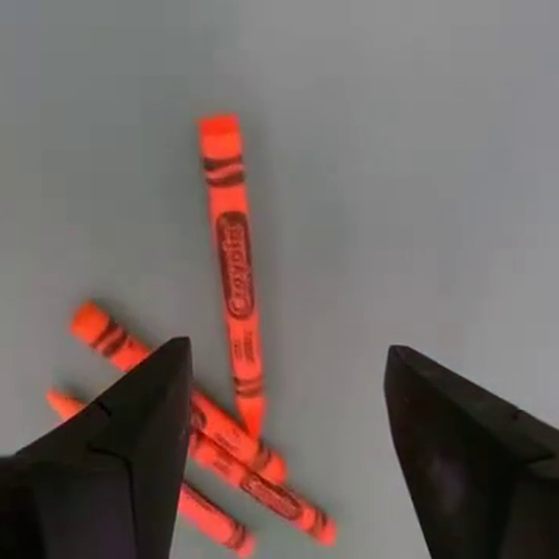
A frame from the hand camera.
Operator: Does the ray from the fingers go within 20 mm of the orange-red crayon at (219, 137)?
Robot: No
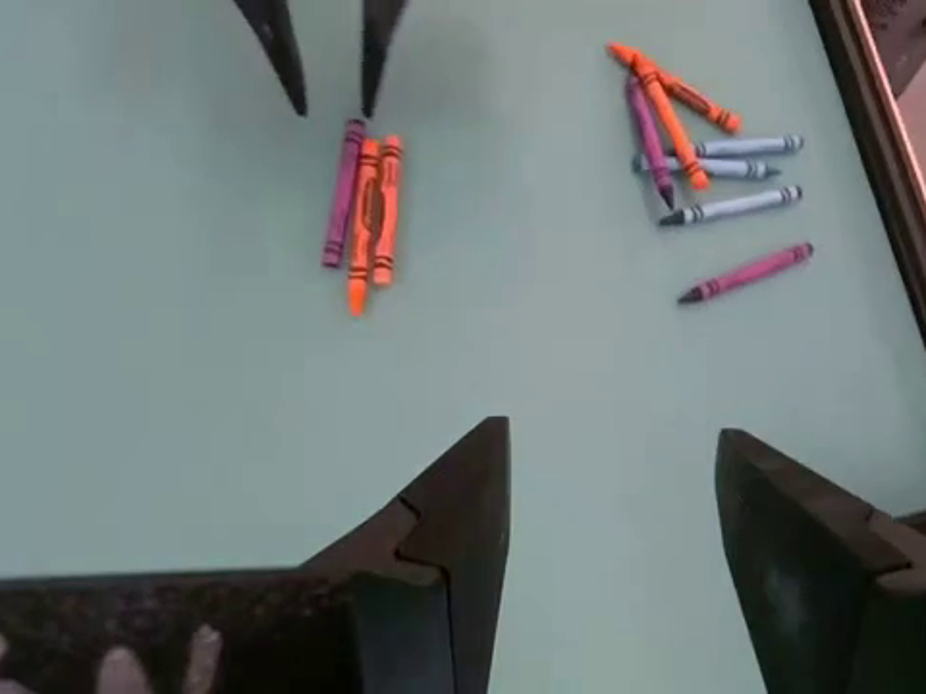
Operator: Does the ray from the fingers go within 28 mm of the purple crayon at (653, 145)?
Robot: No
